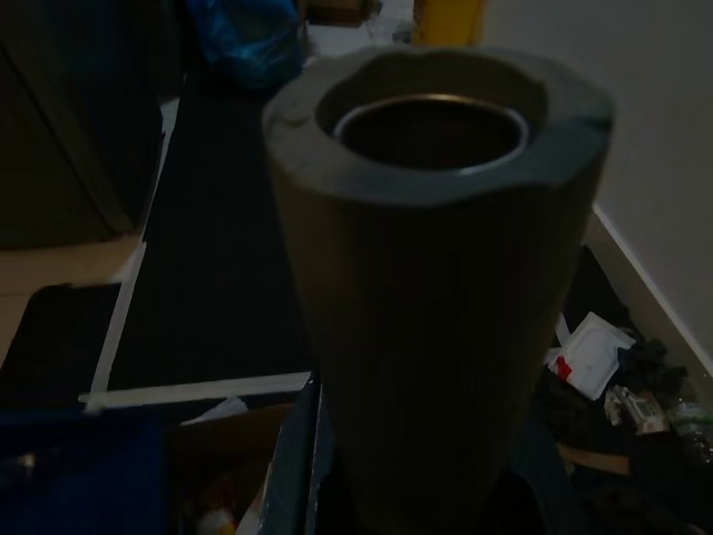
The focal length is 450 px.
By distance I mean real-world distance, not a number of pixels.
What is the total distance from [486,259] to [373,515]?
4.6cm

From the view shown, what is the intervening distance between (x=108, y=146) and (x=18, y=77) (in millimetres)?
204

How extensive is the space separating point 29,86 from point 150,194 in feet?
1.366

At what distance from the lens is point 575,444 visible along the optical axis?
79.2cm

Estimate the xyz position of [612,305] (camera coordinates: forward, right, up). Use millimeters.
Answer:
(985, 561, -91)

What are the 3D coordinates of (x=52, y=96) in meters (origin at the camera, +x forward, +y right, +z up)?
(0.805, -0.534, 0.297)

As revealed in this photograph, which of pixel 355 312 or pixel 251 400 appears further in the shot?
pixel 251 400

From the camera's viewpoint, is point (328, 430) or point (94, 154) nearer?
point (328, 430)

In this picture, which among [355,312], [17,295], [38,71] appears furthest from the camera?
[17,295]

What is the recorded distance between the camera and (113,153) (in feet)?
3.194

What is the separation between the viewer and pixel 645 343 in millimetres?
847

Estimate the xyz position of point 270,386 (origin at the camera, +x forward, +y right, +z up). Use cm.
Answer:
(85.4, -15.9, -23.0)

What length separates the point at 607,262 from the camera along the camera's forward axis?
1.033 meters

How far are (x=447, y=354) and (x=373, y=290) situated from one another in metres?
0.011

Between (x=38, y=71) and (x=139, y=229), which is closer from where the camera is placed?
(x=38, y=71)

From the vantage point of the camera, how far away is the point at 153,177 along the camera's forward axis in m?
1.217

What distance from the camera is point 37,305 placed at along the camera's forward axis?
0.953m

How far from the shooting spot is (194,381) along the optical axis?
85.7 centimetres

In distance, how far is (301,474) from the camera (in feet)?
0.218

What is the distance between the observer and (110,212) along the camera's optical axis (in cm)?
100.8

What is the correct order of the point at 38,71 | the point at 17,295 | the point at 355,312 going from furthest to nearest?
the point at 17,295 > the point at 38,71 > the point at 355,312

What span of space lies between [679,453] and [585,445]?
0.520 ft

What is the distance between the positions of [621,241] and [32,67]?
117.9 cm
